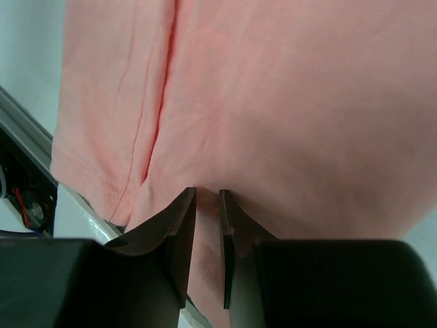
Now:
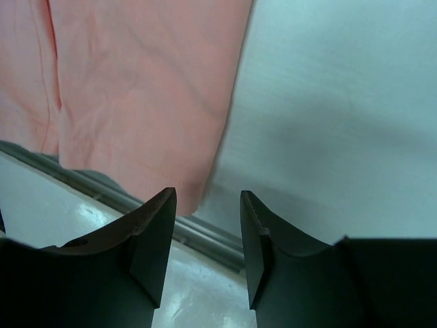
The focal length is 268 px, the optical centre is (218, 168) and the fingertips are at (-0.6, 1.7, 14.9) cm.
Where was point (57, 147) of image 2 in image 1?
[127, 219]
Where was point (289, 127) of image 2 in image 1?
out of view
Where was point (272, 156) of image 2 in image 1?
out of view
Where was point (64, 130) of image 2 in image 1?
[142, 207]
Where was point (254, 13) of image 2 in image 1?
out of view
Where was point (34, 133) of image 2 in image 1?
[107, 199]
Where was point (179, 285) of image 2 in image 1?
out of view
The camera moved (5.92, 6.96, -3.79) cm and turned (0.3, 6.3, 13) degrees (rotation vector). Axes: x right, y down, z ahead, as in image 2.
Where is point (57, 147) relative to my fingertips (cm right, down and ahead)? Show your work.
In image 1: (127, 219)
Lens distortion: small
Corrected for the turn = (127, 219) rotated by (-0.3, -6.3, -13) degrees = (108, 246)
Shift in y = 246 - 147 = 99 px
Pixels from centre = 246 - 168 = 78 px
Depth = (focal length * move down - pixels from centre * move ahead) / shift = (268 * 6.96 - 78 * (-3.79)) / 99 = (1865.28 - (-295.62)) / 99 = 2160.9 / 99 = 21.8 cm
Right of the camera ≈ -13.3 cm
Down from the camera ≈ -1.7 cm
Offset = (right, down, depth) - fingertips = (-13.3, -1.7, 21.8) - (-0.6, 1.7, 14.9) = (-12.7, -3.4, 6.9) cm
Is that point where the fingertips would close? no
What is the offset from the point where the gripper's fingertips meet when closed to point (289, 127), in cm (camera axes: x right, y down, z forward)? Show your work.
In image 1: out of view, so can't triangulate
Depth ≈ 15.1 cm
Right of the camera = (x - centre x) * depth / focal length = (289 - 218) * 15.1 / 268 = 4.0 cm
Down from the camera = (y - centre y) * depth / focal length = (127 - 168) * 15.1 / 268 = -2.3 cm
Offset = (right, down, depth) - fingertips = (4.0, -2.3, 15.1) - (-0.6, 1.7, 14.9) = (4.6, -4.0, 0.2) cm
Is that point where the fingertips would close? no
